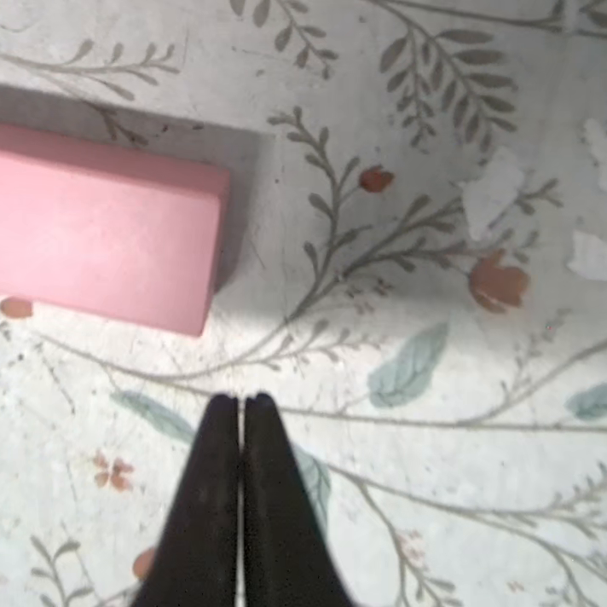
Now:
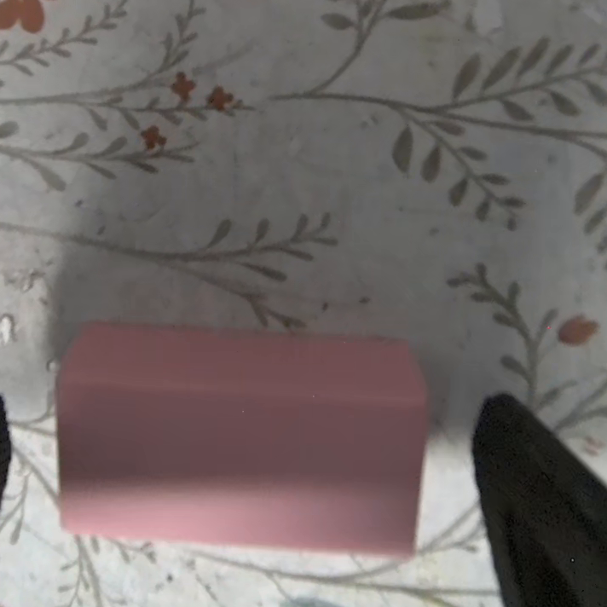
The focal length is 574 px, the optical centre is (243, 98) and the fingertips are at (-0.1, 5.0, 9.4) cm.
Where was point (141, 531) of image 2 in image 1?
out of view
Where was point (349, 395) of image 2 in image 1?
[158, 185]
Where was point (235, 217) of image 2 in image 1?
[96, 38]
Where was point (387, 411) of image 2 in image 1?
[190, 206]
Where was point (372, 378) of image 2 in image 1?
[185, 181]
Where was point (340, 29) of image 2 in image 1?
out of view
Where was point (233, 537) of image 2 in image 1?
[54, 296]
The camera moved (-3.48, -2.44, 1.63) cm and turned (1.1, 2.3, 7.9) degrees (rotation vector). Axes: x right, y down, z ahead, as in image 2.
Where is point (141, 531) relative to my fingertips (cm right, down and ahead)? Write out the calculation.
In image 1: out of view, so can't triangulate
Depth: about 9.6 cm
Right of the camera: about -1.7 cm
Down from the camera: about 6.8 cm
From the fingertips = (right, down, depth) - fingertips = (-1.7, 6.8, 9.6) - (-0.1, 5.0, 9.4) = (-1.6, 1.8, 0.2) cm
Would closing now pinch that exact spot? maybe
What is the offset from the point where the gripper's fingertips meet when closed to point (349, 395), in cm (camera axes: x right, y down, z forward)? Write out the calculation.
In image 1: (158, 185)
Lens distortion: small
Corrected for the turn = (158, 185) rotated by (-1.1, -2.3, -7.9) degrees = (148, 209)
Parallax in x = 148 - 349 = -201 px
Pixels from centre = 148 - 243 = -95 px
Depth = (focal length * move right - pixels from centre * move ahead) / parallax = (574 * (-3.48) - (-95) * 1.63) / (-201) = (-1997.52 - (-154.85)) / (-201) = -1842.67 / (-201) = 9.2 cm
Right of the camera: about 1.7 cm
Down from the camera: about 4.4 cm
From the fingertips = (right, down, depth) - fingertips = (1.7, 4.4, 9.2) - (-0.1, 5.0, 9.4) = (1.8, -0.6, -0.2) cm
Would closing now pinch that exact spot? yes
